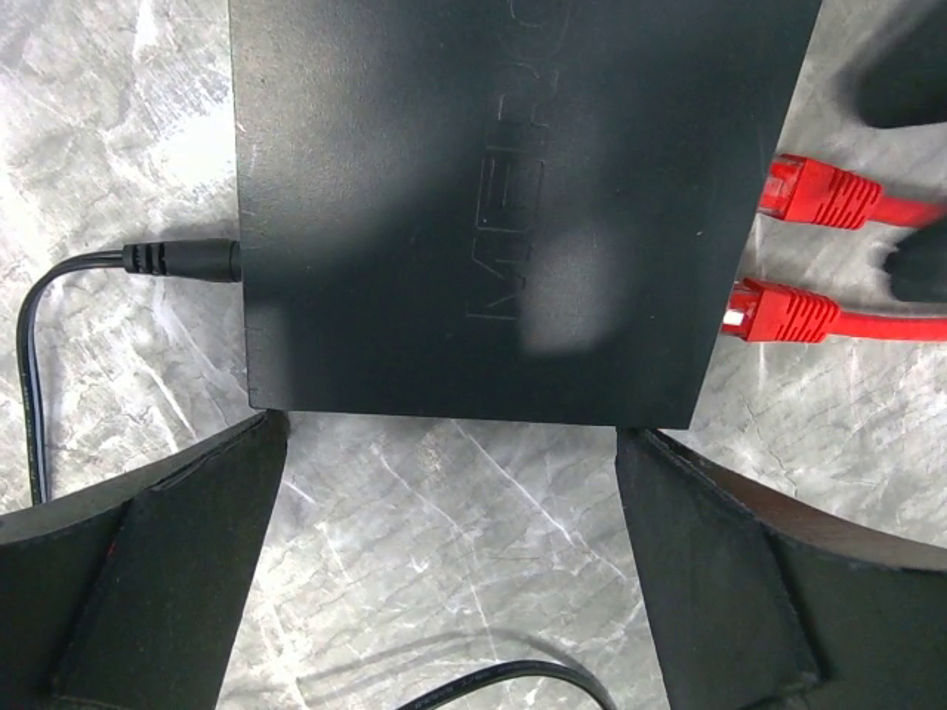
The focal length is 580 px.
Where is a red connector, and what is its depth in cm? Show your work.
Pixel: (807, 191)
Opposite edges: (849, 228), (859, 176)
Size in the image = √((859 − 849)² + (228 − 176)²) = 53 px
Physical size ≈ 1.2 cm
Distance = focal length × physical size / size in the image = 580 × 1.2 / 53 = 13.1 cm
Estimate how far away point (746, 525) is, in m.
0.079
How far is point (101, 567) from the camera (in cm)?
7.7
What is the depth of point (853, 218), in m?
0.131
